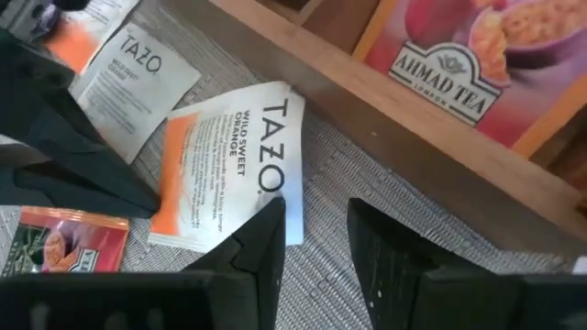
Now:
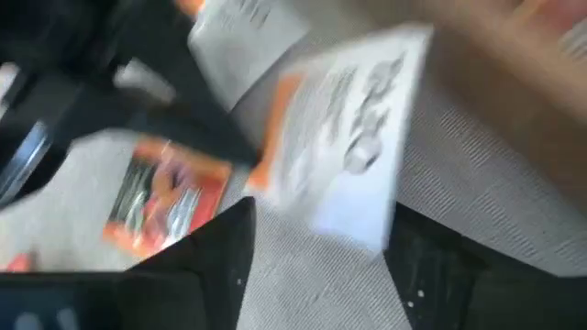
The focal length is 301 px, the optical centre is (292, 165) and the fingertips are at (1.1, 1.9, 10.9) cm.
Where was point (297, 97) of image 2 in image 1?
[196, 134]
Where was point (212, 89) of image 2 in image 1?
[111, 143]
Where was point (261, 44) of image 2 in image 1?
[158, 93]
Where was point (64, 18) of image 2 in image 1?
out of view
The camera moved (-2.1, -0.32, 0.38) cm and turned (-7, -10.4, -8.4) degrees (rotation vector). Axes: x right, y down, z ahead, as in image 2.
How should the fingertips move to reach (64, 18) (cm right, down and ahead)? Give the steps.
Same point in image 1: out of view, so can't triangulate
Depth by eye ≈ 10.9 cm
Right of the camera ≈ -8.4 cm
Down from the camera ≈ -5.4 cm
Offset = (right, down, depth) - fingertips = (-8.4, -5.4, 10.9) - (1.1, 1.9, 10.9) = (-9.5, -7.3, 0.0) cm
Would closing now pinch that exact spot? no
